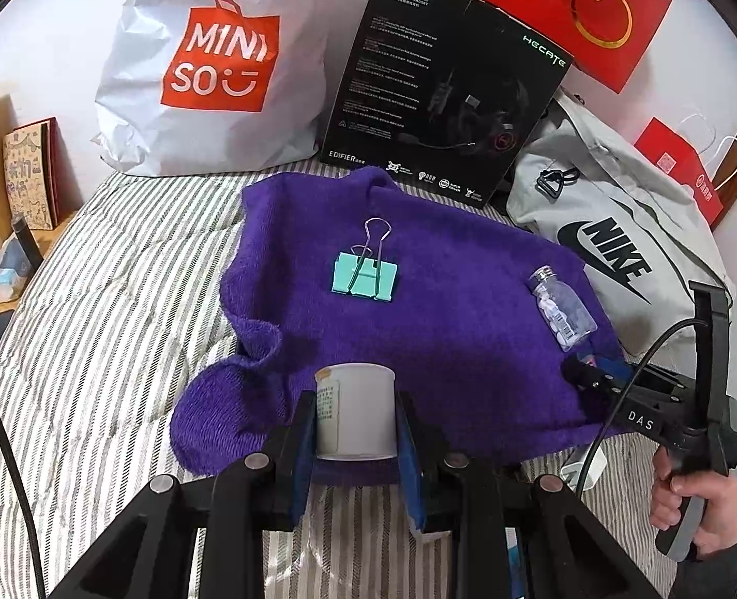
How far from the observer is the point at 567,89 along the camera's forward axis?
0.287 meters

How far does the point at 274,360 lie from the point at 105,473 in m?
0.118

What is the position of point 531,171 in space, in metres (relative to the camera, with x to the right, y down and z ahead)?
(0.199, -0.157, 0.328)

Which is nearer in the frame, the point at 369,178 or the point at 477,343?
the point at 477,343

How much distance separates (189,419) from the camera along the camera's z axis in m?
0.113

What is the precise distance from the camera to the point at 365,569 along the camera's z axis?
0.119m

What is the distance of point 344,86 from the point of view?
258 millimetres

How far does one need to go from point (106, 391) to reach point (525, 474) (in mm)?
274

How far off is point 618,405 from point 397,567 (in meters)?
0.172

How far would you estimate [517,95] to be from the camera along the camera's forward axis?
25.3cm

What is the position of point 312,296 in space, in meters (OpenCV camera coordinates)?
(-0.037, -0.002, 0.207)

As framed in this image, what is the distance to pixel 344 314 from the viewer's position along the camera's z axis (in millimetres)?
207

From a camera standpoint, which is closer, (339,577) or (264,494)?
(264,494)

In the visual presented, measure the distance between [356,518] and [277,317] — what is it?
0.122 m

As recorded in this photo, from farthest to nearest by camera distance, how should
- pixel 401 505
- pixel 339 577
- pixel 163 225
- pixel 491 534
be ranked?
pixel 163 225 > pixel 401 505 > pixel 339 577 > pixel 491 534

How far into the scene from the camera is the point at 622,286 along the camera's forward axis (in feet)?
0.940

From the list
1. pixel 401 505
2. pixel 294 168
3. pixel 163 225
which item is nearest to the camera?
pixel 401 505

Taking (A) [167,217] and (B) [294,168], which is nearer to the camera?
(A) [167,217]

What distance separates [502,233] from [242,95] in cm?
26.3

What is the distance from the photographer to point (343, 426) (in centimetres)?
9.5

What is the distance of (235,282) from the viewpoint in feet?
0.523

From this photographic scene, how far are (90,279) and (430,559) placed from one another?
0.953 ft

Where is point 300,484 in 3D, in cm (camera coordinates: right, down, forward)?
(-1.7, 4.8, 7.1)
